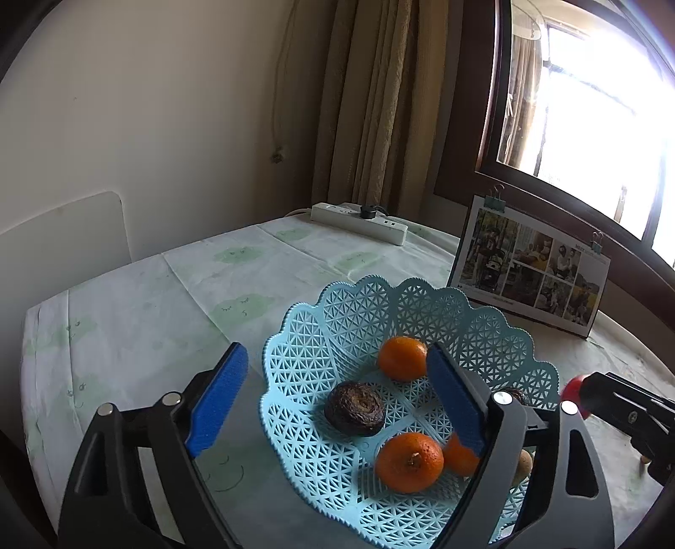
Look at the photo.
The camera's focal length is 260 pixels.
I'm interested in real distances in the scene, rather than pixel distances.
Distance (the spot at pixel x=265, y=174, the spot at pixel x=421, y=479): 790 millimeters.
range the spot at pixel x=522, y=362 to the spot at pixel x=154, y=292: 375 millimeters.
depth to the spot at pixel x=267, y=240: 395 millimeters.
